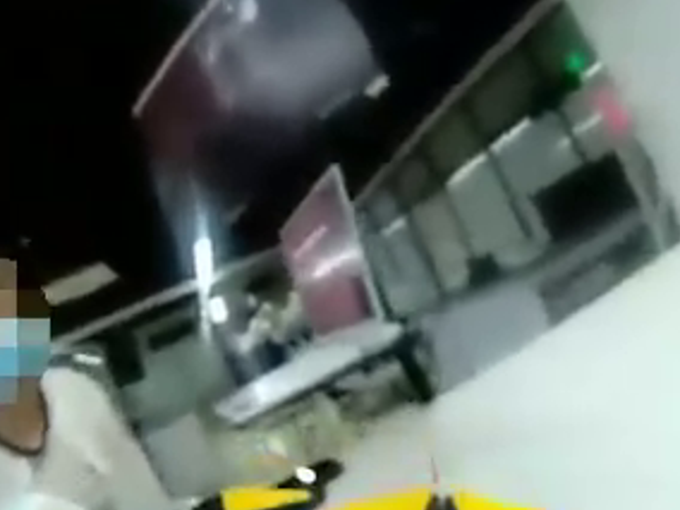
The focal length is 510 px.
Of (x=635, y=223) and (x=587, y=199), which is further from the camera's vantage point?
(x=587, y=199)

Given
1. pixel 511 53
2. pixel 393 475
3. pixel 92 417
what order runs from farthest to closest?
1. pixel 511 53
2. pixel 92 417
3. pixel 393 475

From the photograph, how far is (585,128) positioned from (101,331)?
4373mm

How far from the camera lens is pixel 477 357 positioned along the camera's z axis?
2.704 m

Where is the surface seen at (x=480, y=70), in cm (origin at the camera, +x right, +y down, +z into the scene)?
(115.4, -158.6, 402.4)

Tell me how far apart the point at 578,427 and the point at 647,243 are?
8.384ft

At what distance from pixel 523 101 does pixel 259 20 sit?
349.4cm

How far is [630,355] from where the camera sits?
1.659ft

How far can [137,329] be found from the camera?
174.00 inches

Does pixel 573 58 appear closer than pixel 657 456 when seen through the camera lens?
No

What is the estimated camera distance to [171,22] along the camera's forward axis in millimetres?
2458

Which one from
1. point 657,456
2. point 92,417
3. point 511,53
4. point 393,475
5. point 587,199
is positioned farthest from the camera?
point 511,53

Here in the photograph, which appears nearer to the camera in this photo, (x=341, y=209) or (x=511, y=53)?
(x=341, y=209)

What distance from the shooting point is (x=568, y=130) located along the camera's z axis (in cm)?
346.1

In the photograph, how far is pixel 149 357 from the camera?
4.339 meters

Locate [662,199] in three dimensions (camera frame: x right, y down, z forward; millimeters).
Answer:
(1791, -321, 2434)

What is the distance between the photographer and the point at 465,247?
476.0 cm

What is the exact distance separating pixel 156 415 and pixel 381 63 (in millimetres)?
4201

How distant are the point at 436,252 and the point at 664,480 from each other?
4964mm

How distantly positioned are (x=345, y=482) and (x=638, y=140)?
8.928 ft

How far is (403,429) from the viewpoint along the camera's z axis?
67.6cm

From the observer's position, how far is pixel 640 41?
2270mm

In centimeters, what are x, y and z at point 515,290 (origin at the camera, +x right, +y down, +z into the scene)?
(82.3, 17.0, 228.4)
